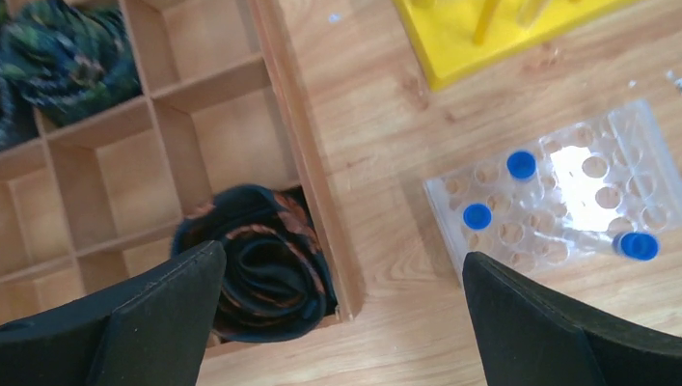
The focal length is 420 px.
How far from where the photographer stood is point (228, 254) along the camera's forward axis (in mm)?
237

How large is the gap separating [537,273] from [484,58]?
14.5 centimetres

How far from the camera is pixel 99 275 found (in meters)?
0.29

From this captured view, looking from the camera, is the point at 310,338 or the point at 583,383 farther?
the point at 310,338

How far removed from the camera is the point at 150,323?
0.10 meters

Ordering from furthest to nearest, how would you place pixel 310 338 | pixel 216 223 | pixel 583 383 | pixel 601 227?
pixel 310 338
pixel 601 227
pixel 216 223
pixel 583 383

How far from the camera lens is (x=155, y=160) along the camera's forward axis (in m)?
0.32

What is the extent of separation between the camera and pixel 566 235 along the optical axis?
0.879ft

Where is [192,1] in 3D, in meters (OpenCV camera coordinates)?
(-0.114, -0.146, 0.321)

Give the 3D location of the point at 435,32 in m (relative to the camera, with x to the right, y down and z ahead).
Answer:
(0.063, -0.106, 0.277)

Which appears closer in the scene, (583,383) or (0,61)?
(583,383)

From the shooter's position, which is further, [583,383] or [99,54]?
[99,54]

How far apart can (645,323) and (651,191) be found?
8.4cm

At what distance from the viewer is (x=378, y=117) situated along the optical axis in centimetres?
29.5

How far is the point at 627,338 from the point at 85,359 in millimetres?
96

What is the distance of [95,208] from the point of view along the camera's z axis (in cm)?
31.0

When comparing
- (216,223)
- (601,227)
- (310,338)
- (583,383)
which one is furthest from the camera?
(310,338)

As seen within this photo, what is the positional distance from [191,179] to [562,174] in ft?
0.82

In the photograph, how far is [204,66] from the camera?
31.7cm

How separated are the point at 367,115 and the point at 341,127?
0.02 meters

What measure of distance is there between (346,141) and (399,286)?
108mm

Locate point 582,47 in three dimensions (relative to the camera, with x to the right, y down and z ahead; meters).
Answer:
(0.159, -0.096, 0.274)

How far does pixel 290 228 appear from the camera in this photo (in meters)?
0.22
